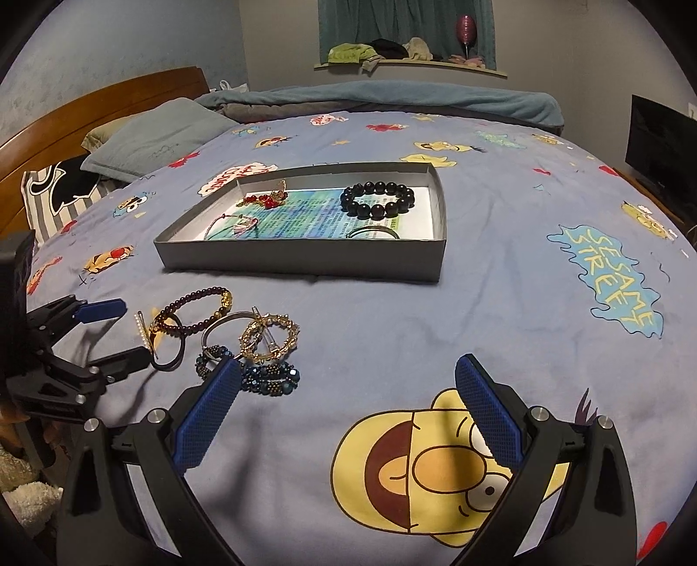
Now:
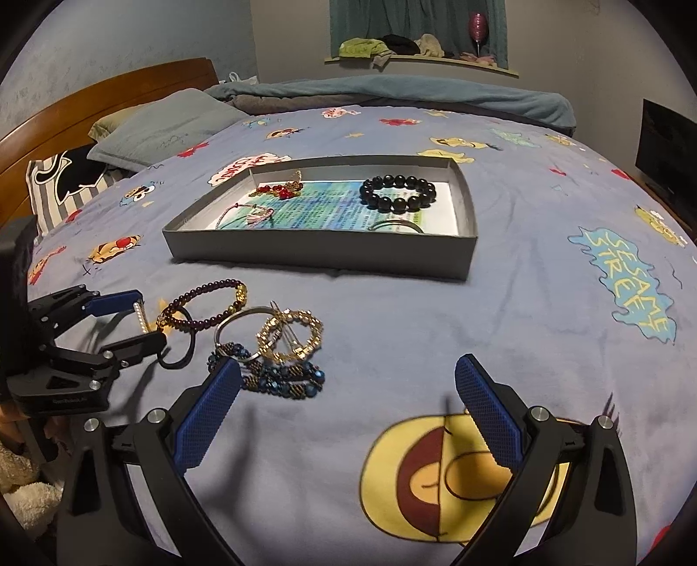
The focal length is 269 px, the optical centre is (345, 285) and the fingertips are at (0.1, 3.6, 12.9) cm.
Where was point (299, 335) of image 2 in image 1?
[276, 337]
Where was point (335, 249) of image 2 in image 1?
[314, 256]
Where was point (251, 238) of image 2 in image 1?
[236, 247]
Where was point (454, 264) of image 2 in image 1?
[425, 268]
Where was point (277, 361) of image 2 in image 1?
[257, 361]
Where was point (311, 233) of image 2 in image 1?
[292, 242]
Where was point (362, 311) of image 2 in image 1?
[336, 315]
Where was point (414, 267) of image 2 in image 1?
[388, 271]
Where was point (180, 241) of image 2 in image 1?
[170, 251]
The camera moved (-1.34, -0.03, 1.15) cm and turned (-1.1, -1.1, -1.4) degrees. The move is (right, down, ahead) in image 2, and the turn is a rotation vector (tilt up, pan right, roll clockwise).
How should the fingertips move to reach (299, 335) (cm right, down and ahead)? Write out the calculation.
In image 1: (276, 337)
Lens distortion: small
Corrected for the turn = (276, 337) rotated by (1.1, 1.1, 1.4) degrees = (281, 330)
Disparity in x = 281 - 299 = -18 px
Pixels from centre = 281 - 345 = -64 px
Depth = (focal length * move right - pixels from centre * move ahead) / disparity = (269 * (-1.34) - (-64) * 1.15) / (-18) = (-360.46 - (-73.6)) / (-18) = -286.86 / (-18) = 15.9 cm
Right of the camera = (x - centre x) * depth / focal length = (299 - 345) * 15.9 / 269 = -2.7 cm
Down from the camera = (y - centre y) * depth / focal length = (335 - 285) * 15.9 / 269 = 3.0 cm
Offset = (right, down, depth) - fingertips = (-2.7, 3.0, 15.9) - (0.1, 3.6, 12.9) = (-2.8, -0.6, 3.0) cm
Would the fingertips close on that exact spot? no
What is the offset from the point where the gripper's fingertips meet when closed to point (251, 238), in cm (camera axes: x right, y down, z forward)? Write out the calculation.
In image 1: (236, 247)
Lens distortion: small
Corrected for the turn = (236, 247) rotated by (1.1, 1.1, 1.4) degrees = (243, 239)
Disparity in x = 243 - 251 = -8 px, too small to triangulate
Depth: about 20.1 cm
Right of the camera: about -7.4 cm
Down from the camera: about -3.7 cm
Offset = (right, down, depth) - fingertips = (-7.4, -3.7, 20.1) - (0.1, 3.6, 12.9) = (-7.5, -7.3, 7.2) cm
Would the fingertips close on that exact spot? no
